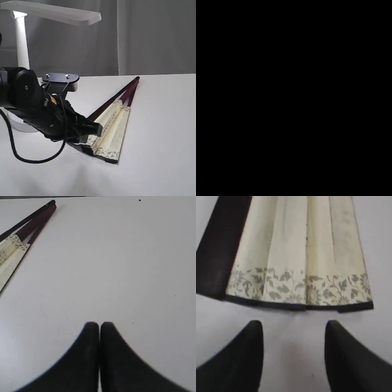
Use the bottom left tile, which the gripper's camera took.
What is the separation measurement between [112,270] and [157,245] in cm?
11.4

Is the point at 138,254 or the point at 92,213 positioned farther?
the point at 92,213

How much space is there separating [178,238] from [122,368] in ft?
1.63

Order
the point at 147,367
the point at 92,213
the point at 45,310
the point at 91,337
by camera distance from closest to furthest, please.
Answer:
the point at 147,367
the point at 91,337
the point at 45,310
the point at 92,213

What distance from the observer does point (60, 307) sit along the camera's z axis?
0.46m

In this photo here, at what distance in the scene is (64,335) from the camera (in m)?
0.43

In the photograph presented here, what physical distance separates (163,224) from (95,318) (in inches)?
10.72

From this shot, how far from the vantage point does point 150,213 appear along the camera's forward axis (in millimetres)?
573

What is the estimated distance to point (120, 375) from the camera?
71mm

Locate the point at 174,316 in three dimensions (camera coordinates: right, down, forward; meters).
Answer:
(0.130, 0.039, 0.428)

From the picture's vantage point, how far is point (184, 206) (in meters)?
0.58

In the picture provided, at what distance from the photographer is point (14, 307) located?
0.46 meters

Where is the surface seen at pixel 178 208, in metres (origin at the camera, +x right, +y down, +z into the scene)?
(0.189, -0.199, 0.573)

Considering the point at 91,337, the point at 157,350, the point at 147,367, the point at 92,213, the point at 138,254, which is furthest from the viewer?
the point at 92,213

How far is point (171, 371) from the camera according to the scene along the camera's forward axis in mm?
381

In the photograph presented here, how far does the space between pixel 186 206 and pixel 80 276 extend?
0.31 meters

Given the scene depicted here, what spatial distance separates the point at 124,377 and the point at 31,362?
1.199 feet

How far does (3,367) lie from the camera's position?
1.329 ft

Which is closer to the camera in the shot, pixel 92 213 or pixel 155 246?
pixel 155 246

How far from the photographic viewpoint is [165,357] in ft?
1.29

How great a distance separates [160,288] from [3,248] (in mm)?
330

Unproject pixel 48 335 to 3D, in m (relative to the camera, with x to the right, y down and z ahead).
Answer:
(-0.085, 0.071, 0.428)
